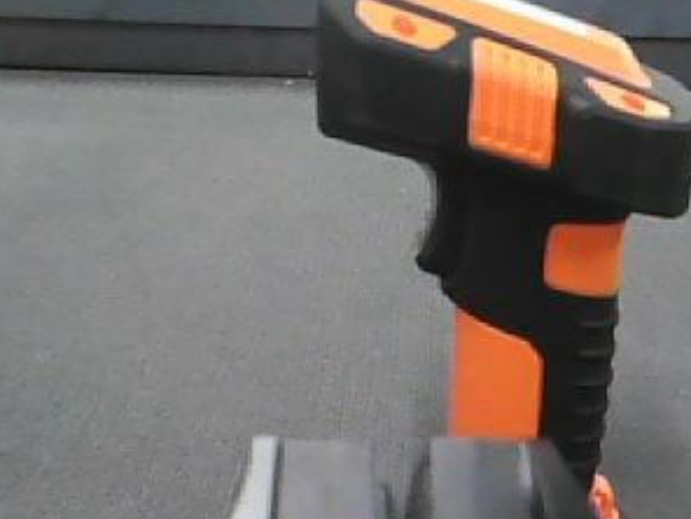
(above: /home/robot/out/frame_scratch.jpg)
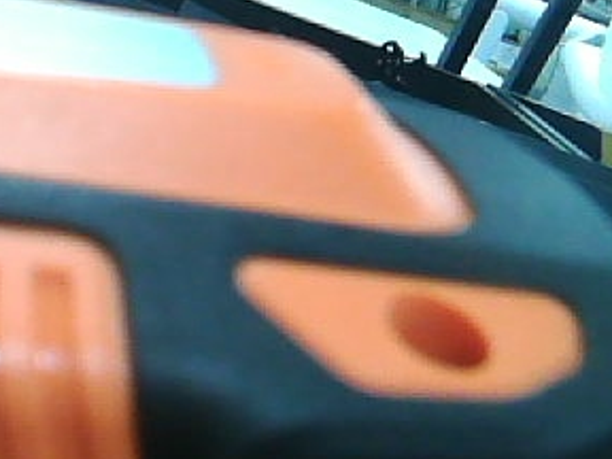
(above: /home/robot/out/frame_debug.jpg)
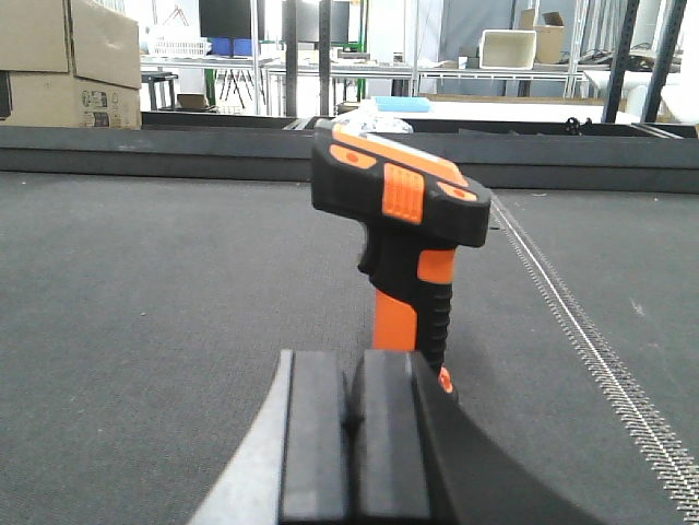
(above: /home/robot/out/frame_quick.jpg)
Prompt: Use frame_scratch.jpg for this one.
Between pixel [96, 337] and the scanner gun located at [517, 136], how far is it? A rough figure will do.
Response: approx 11 inches

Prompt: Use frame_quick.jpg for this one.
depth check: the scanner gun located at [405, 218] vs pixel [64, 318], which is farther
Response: It's pixel [64, 318].

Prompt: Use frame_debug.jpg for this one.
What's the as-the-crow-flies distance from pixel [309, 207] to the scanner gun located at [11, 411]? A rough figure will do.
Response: Best guess: 1 inch.

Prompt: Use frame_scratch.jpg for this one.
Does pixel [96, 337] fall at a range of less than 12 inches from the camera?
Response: No

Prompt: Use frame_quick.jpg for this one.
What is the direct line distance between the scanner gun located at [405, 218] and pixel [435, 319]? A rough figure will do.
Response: Approximately 3 inches.

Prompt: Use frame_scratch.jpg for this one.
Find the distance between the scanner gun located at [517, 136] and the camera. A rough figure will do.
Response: 10 inches from the camera.

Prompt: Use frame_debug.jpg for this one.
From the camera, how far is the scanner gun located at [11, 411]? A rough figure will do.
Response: 2 inches.

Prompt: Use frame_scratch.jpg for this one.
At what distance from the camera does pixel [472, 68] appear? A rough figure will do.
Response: It's about 10 inches away.

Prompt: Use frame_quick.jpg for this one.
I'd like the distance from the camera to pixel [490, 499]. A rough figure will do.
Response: Roughly 3 inches.

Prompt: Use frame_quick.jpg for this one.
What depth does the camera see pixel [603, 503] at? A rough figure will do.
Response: 11 inches from the camera.

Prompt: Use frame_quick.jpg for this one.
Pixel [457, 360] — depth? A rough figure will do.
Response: It's roughly 16 inches from the lens.

